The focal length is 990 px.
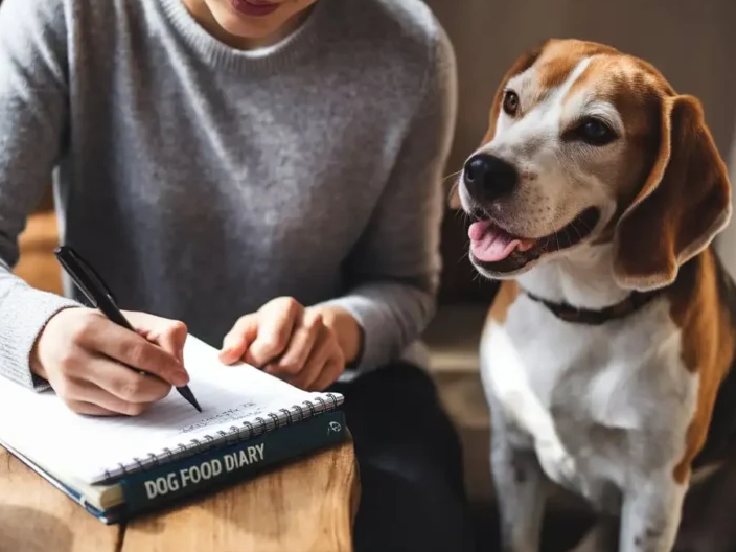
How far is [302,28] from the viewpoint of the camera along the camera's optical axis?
1138 millimetres

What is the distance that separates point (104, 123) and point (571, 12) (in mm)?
884

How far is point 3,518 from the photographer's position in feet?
2.21

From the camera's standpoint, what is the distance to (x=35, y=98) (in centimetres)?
106

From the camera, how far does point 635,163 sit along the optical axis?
2.94 feet

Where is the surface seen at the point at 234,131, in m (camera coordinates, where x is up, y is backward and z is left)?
(0.17, -1.15, 0.15)

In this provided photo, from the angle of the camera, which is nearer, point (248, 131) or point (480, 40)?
point (248, 131)

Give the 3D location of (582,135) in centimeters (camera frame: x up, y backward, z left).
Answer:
(12, -88, -19)

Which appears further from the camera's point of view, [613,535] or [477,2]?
[477,2]

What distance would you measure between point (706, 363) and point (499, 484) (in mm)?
314

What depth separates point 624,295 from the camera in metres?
0.96

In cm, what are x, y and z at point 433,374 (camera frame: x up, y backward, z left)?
(-13, -127, -8)

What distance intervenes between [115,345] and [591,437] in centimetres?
54

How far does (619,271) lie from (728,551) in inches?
22.1

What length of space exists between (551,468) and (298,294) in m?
0.37

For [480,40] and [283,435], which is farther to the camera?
[480,40]

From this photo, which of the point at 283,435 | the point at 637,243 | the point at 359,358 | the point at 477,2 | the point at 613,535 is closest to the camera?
the point at 283,435

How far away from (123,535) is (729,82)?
1.42m

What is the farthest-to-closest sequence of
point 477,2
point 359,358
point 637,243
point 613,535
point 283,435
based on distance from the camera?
point 477,2
point 613,535
point 359,358
point 637,243
point 283,435

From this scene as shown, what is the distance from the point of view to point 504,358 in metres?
1.09

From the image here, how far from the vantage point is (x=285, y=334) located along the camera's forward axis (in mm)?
908

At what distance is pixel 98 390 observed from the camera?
0.77 m

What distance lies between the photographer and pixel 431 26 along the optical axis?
3.88 ft
